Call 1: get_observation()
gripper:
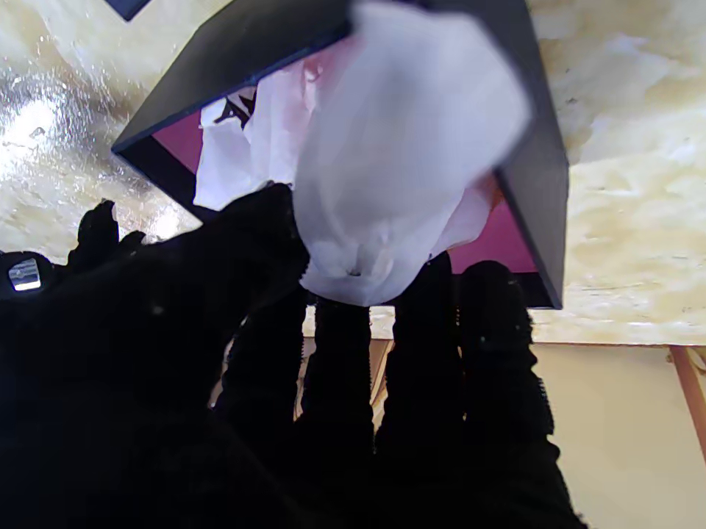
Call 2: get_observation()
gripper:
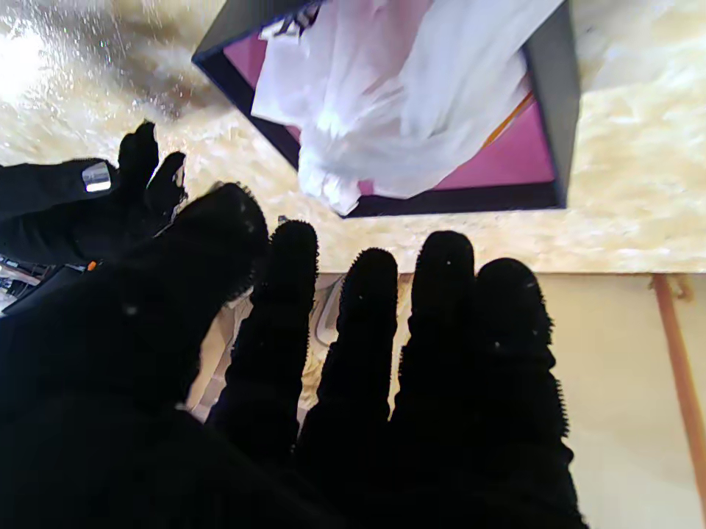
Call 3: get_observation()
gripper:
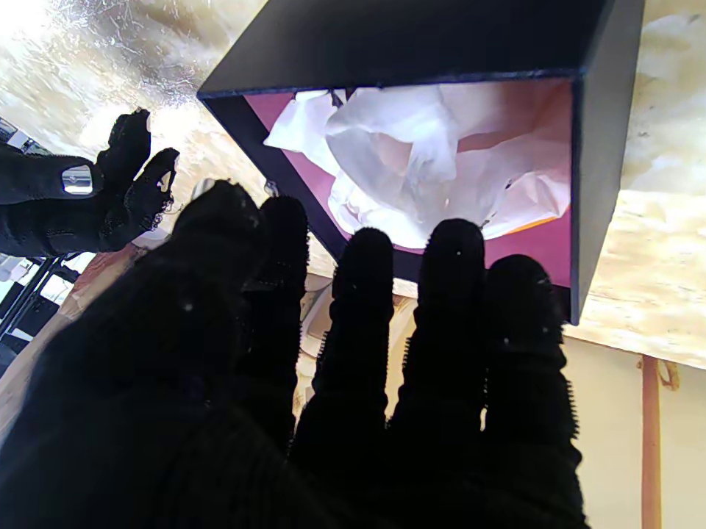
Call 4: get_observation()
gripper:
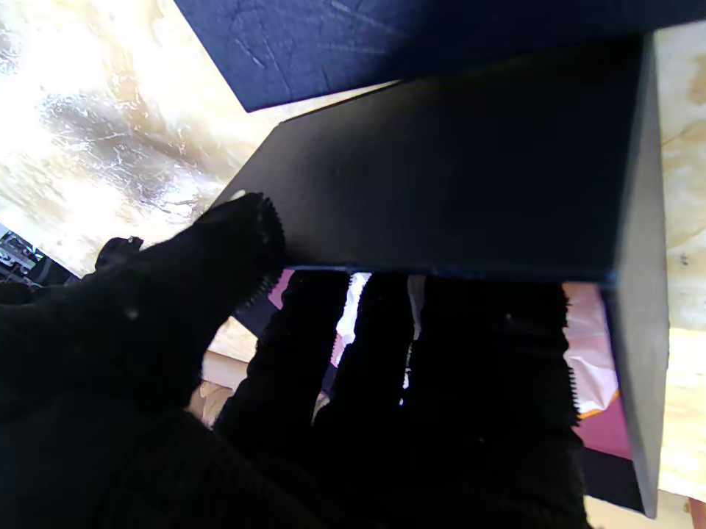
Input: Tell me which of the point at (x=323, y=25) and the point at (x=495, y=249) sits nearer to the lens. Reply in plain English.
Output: The nearer one is the point at (x=495, y=249).
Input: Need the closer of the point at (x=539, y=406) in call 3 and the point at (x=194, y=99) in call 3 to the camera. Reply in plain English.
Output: The point at (x=539, y=406) in call 3, it seems.
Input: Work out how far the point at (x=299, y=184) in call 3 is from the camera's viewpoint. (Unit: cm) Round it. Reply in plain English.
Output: Depth: 20 cm.
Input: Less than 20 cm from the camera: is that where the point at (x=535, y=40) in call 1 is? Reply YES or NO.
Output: YES
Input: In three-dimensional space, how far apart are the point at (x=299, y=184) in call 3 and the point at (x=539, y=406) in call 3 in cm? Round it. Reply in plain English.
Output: approx 14 cm
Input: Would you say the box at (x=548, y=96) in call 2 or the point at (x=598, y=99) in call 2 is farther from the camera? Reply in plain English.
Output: Probably the point at (x=598, y=99) in call 2.
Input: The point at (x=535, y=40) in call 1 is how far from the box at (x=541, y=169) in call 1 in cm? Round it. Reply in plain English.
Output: The distance is about 5 cm.
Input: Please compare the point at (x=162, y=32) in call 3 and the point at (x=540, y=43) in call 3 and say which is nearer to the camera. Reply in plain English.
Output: The point at (x=540, y=43) in call 3 sits closer.
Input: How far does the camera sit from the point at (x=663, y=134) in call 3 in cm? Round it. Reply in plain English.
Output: It's about 17 cm away.
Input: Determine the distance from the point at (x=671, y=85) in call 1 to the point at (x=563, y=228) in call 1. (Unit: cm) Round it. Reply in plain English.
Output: Around 6 cm, point to point.
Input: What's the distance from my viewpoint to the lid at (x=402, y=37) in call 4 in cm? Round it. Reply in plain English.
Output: 9 cm from the camera.
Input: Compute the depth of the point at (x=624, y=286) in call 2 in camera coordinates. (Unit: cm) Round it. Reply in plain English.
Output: Approximately 39 cm.
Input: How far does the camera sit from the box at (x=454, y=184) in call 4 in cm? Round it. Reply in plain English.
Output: Roughly 9 cm.
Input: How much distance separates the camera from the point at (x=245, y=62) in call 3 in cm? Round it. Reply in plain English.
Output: Approximately 14 cm.
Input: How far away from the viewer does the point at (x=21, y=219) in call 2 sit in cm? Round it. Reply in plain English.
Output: Looks like 22 cm.
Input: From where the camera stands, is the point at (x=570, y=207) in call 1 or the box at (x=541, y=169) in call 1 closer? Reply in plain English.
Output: The nearer one is the box at (x=541, y=169) in call 1.
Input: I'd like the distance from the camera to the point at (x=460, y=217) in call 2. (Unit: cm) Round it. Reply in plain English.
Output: Somewhere near 36 cm.
